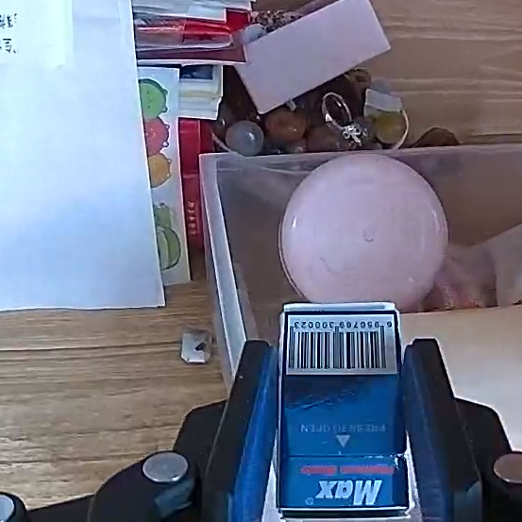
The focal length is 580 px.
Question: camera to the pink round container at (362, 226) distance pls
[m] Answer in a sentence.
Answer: I'd estimate 0.206 m.

